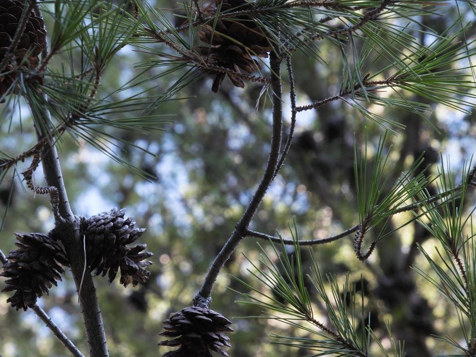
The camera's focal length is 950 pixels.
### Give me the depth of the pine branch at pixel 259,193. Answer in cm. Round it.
Roughly 79 centimetres

